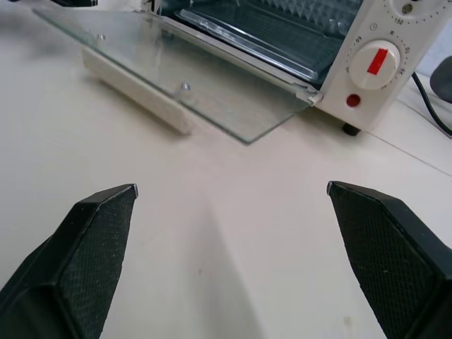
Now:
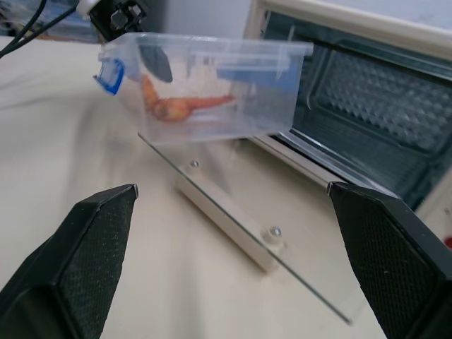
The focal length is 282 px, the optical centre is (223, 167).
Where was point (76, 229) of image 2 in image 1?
on the gripper
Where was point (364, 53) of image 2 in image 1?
out of view
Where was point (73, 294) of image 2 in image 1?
on the gripper
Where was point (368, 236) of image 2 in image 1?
on the gripper
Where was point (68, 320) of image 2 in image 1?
on the gripper
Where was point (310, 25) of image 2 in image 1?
out of view
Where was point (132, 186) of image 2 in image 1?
on the gripper
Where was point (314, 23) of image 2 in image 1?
out of view
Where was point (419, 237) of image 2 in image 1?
on the gripper
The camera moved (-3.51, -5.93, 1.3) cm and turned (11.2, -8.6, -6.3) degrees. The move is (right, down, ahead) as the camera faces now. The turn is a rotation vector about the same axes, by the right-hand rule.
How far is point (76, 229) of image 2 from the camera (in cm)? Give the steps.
In image 1: it moves with the camera, so can't triangulate
Depth by eye ≈ 6.6 cm
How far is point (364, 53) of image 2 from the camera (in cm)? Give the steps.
In image 1: out of view, so can't triangulate
Depth by eye ≈ 38.9 cm
